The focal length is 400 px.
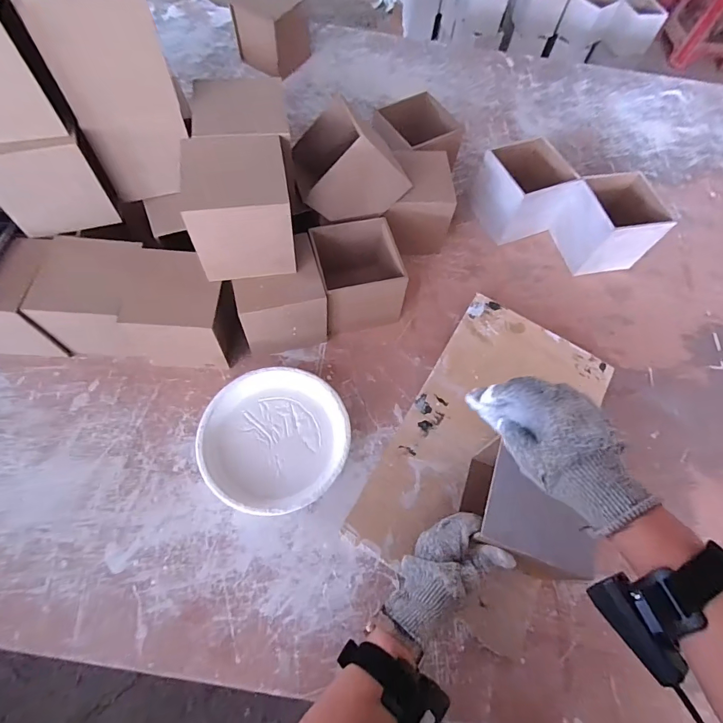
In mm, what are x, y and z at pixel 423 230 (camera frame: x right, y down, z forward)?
(95, -200, 610)

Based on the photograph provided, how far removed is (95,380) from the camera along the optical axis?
1.778ft

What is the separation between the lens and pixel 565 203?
63.4 cm

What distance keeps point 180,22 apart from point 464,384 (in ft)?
3.345

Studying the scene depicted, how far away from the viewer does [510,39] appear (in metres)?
1.398

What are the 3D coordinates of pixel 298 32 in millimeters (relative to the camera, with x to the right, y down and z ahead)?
(-133, -693, 840)

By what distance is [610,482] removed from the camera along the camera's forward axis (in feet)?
1.014

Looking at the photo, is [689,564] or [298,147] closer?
[689,564]

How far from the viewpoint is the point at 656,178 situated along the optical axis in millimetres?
813

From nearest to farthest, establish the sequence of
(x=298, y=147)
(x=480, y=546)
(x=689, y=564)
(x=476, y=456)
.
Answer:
(x=689, y=564)
(x=480, y=546)
(x=476, y=456)
(x=298, y=147)

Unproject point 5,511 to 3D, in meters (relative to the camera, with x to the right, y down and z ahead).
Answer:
(-0.418, 0.177, 0.469)

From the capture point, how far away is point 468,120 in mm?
852

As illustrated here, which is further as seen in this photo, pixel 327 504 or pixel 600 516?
pixel 327 504

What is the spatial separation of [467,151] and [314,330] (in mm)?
525

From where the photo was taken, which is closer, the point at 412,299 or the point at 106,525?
the point at 106,525

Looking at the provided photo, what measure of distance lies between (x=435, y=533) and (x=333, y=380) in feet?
0.805

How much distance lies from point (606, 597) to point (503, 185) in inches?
21.93

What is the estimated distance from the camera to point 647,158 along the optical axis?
823 millimetres

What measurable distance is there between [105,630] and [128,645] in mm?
31

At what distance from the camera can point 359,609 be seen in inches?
17.61

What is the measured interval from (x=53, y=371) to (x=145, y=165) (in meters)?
0.300

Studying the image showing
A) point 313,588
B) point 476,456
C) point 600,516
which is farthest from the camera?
point 476,456

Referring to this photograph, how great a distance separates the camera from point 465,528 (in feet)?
1.316
